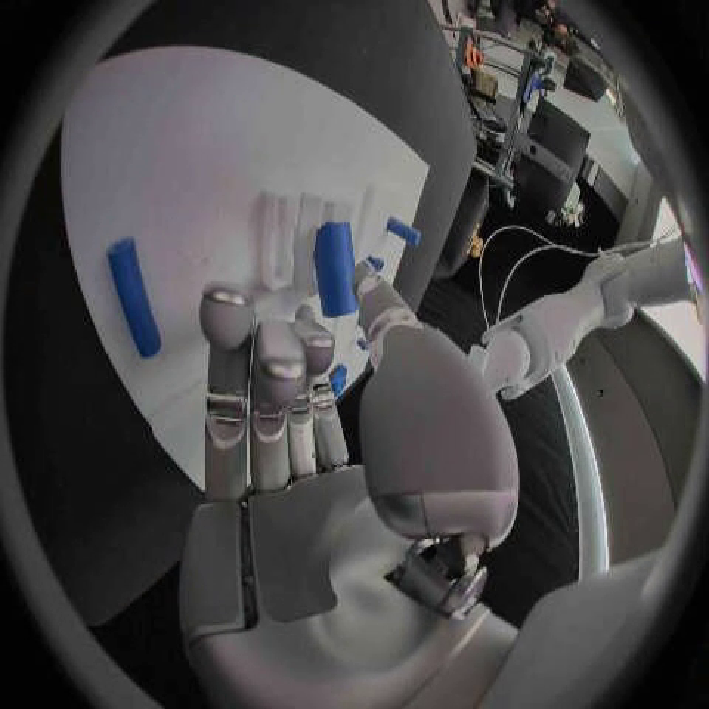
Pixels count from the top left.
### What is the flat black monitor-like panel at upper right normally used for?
Displaying images or text

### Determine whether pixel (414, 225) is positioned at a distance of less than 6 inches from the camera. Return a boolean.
False

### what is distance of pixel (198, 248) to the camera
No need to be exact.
I'd estimate 3 inches.

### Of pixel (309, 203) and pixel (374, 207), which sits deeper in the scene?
Pixel (374, 207).

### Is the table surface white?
Yes, it's whitish.

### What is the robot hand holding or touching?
Its thumb and fingers are around or near an upright blue piece, but a firm grip isn't clear.

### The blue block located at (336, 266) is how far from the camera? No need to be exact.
6 inches, roughly.

